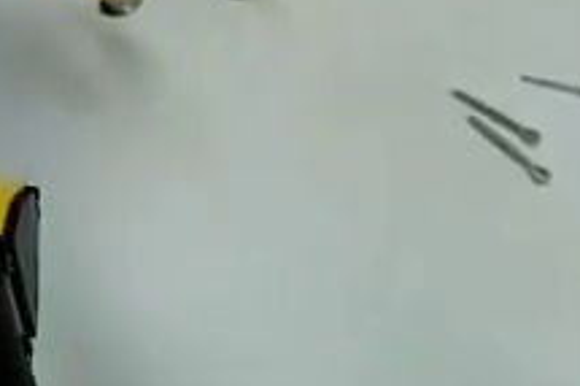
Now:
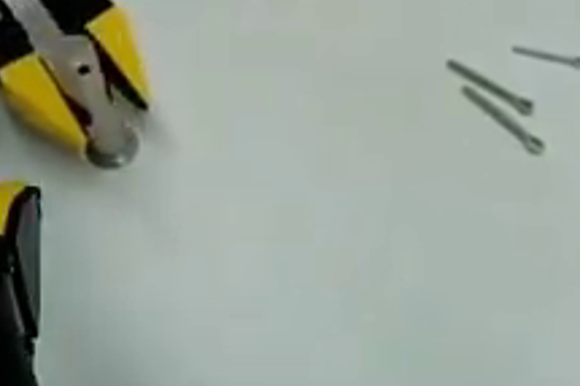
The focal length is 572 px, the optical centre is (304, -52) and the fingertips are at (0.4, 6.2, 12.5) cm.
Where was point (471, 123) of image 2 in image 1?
[476, 153]
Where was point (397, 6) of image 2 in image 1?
[403, 33]
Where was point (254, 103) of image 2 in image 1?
[259, 128]
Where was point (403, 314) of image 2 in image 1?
[405, 338]
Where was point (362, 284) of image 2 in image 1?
[365, 309]
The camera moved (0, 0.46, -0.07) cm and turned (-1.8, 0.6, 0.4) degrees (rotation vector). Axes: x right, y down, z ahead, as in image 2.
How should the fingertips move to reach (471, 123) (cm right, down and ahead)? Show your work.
Same point in image 1: (476, 153)
Lens distortion: too large to triangulate
Estimated depth: about 25.5 cm
Right of the camera: about 7.9 cm
Down from the camera: about 8.3 cm
Offset = (right, down, depth) - fingertips = (7.9, 8.3, 25.5) - (0.4, 6.2, 12.5) = (7.5, 2.1, 13.0) cm
Between the fingers? no
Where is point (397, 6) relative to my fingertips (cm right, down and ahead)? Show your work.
Same point in image 1: (403, 33)
Lens distortion: small
Corrected for the turn = (403, 33) rotated by (1.8, -0.6, -0.4) degrees = (397, 14)
Disparity in y = 14 - 6 = 8 px, too small to triangulate
Estimated depth: about 33.4 cm
Right of the camera = (x - centre x) * depth / focal length = (397 - 304) * 33.4 / 572 = 5.4 cm
Down from the camera = (y - centre y) * depth / focal length = (6 - (-52)) * 33.4 / 572 = 3.4 cm
Offset = (right, down, depth) - fingertips = (5.4, 3.4, 33.4) - (0.4, 6.2, 12.5) = (5.0, -2.8, 20.9) cm
Between the fingers? no
